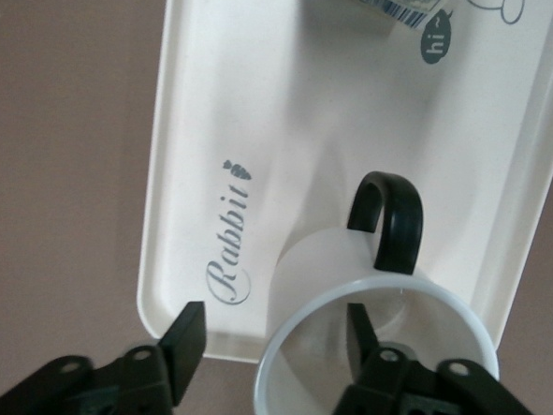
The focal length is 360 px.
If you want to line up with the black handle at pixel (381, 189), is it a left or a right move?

right

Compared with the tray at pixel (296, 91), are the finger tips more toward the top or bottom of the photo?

bottom

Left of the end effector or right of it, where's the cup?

right

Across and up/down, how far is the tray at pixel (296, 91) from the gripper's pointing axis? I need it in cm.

0.9 to the right and 11.5 up

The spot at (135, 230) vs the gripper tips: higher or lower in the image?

higher

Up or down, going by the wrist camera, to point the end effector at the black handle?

up

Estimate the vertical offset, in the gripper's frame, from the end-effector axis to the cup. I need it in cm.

3.4 up

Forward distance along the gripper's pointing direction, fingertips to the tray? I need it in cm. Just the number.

4.4

